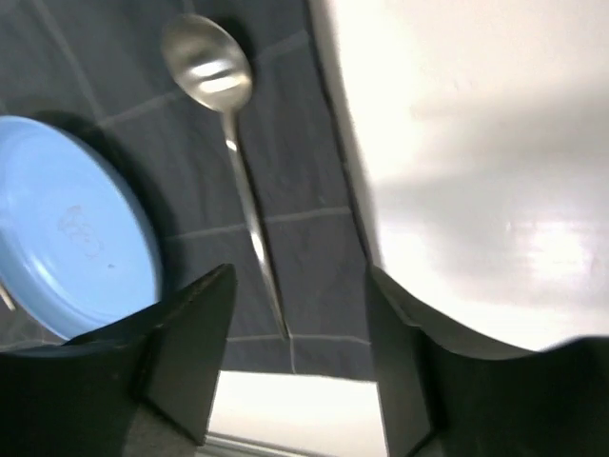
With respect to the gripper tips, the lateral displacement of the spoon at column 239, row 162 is 3.9 cm to the left.
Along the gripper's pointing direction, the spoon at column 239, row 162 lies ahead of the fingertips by 9.3 cm.
